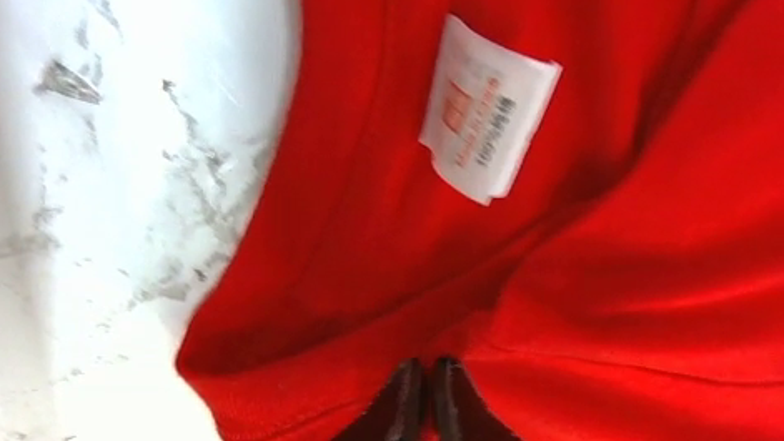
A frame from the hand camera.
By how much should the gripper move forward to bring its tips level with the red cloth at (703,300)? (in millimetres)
21 millimetres
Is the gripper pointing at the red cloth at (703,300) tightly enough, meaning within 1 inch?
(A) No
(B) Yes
A
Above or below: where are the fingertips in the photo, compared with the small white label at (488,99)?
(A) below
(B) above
A
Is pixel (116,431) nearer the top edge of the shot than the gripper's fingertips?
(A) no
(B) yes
A
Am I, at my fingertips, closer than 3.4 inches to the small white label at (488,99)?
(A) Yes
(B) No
A
